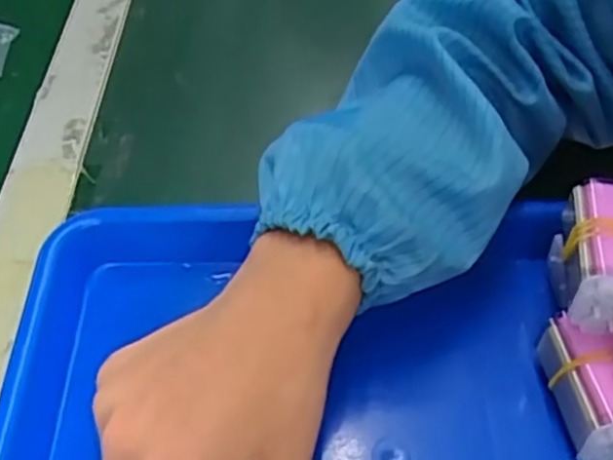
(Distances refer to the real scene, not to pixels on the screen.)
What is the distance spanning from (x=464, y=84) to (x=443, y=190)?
5.6 centimetres

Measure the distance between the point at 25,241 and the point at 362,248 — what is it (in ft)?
0.656

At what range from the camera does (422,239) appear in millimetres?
305

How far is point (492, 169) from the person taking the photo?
0.323m

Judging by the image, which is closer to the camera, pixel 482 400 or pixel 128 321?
pixel 482 400

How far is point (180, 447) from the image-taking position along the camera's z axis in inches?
9.85

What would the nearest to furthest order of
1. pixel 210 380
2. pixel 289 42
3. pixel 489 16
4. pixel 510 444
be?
pixel 210 380, pixel 510 444, pixel 489 16, pixel 289 42

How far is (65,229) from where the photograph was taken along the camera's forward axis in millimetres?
360

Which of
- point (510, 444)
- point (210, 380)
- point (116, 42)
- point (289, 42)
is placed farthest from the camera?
point (289, 42)

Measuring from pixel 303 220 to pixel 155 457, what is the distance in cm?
11.1

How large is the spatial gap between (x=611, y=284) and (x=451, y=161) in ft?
0.283

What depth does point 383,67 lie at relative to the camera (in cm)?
39.8

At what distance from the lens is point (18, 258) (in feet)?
1.278

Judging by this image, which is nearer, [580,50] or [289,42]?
[580,50]

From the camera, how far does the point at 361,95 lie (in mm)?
419

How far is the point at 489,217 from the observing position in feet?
1.065

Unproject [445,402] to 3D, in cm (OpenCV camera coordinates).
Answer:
(6.4, 7.9, 33.8)

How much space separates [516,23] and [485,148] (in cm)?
6.8

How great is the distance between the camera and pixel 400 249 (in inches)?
11.97

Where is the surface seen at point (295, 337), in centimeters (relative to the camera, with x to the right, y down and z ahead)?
(-0.4, 4.1, 28.0)

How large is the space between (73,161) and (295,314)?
0.717ft

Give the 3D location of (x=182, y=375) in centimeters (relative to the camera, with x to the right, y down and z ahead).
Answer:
(-4.5, 5.3, 26.6)

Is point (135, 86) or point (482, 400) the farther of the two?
point (135, 86)
